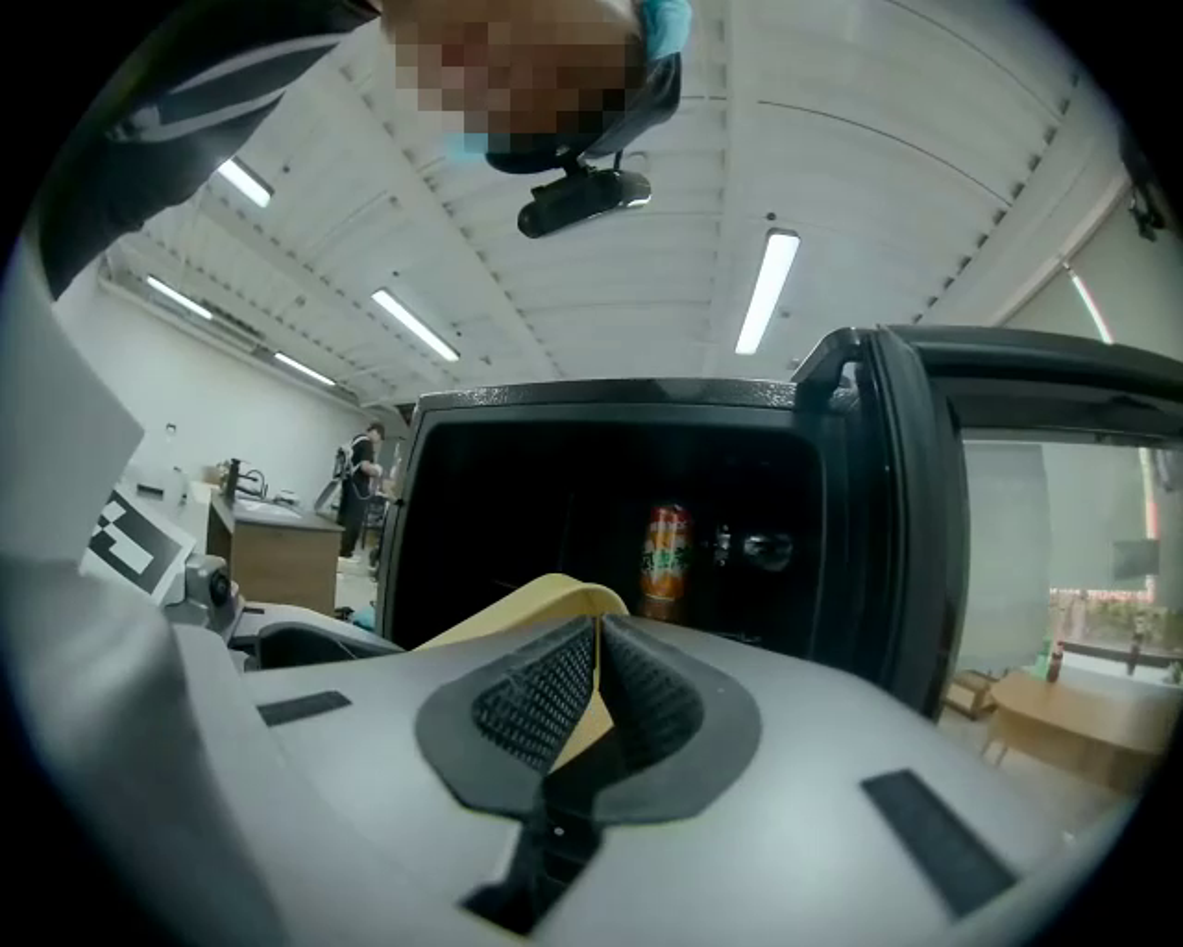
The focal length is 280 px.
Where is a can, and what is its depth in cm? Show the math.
Pixel: (664, 546)
Opposite edges: (642, 560), (688, 564)
Apparent span = sqrt((688 - 642)^2 + (564 - 560)^2) = 46 px
Physical span: about 5.4 cm
Distance = focal length * physical span / apparent span = 280 * 5.4 / 46 = 32.9 cm
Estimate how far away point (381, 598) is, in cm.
21.7
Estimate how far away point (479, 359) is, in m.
4.135
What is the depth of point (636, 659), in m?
0.081
